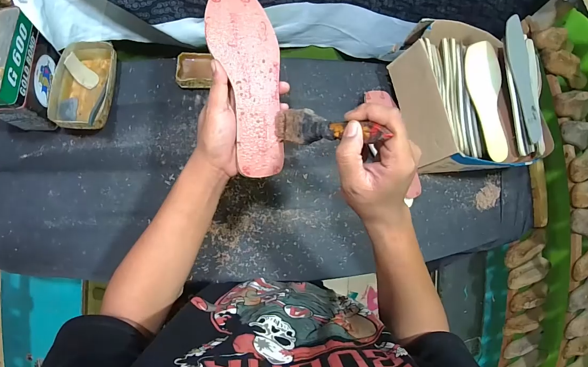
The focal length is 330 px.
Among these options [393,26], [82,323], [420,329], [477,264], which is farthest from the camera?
[477,264]

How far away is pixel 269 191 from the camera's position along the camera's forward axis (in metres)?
0.637

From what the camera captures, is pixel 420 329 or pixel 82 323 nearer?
pixel 82 323

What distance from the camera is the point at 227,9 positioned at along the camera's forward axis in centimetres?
36.5

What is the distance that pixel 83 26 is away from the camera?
2.154 feet

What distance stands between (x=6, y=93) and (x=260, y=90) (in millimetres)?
401

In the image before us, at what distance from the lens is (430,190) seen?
721 millimetres

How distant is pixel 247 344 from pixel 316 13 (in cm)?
84.7

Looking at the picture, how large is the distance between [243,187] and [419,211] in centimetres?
40.1

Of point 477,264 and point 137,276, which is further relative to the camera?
point 477,264

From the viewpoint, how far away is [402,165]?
0.281 m

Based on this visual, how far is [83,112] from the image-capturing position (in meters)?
0.561

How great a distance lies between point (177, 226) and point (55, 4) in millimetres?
660

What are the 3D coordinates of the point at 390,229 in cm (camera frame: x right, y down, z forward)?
(10.6, 5.0, 34.2)

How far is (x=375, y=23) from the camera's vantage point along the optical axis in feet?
2.792

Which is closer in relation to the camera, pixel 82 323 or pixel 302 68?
pixel 82 323

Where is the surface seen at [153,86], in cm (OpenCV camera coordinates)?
(-28.1, -19.8, 60.0)

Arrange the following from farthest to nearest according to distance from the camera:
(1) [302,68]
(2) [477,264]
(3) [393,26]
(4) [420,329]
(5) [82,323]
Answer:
(2) [477,264] > (3) [393,26] > (1) [302,68] > (4) [420,329] > (5) [82,323]

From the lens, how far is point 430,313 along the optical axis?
37.7 centimetres

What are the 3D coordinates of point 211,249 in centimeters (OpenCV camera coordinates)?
(-15.2, 12.6, 59.5)

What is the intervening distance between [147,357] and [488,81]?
2.403ft

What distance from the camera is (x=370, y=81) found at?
726mm

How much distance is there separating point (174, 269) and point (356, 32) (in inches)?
33.14
